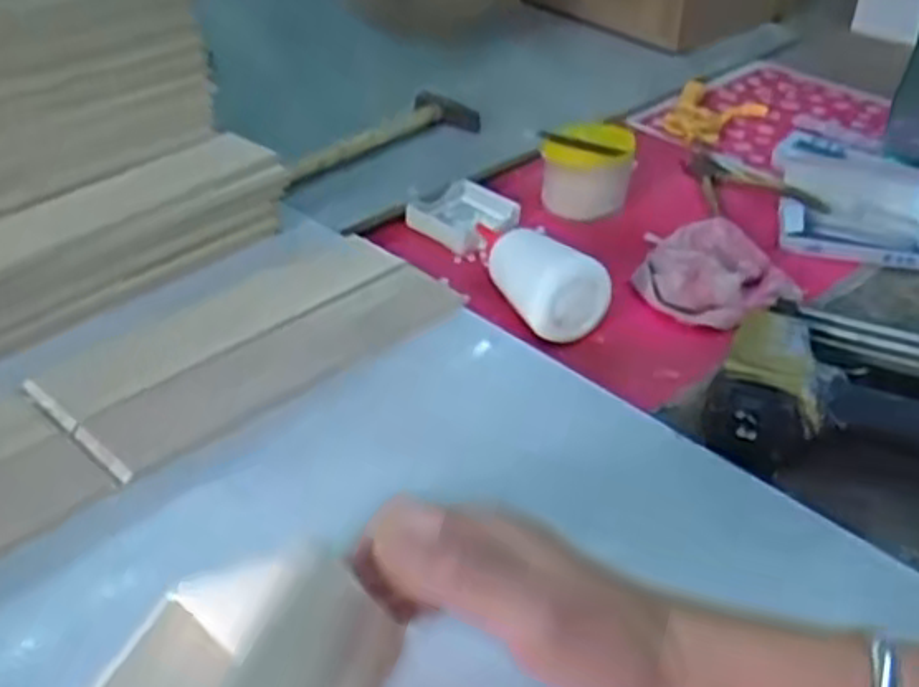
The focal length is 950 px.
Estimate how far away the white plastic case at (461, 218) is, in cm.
82.5
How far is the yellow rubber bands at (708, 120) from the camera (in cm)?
99.8
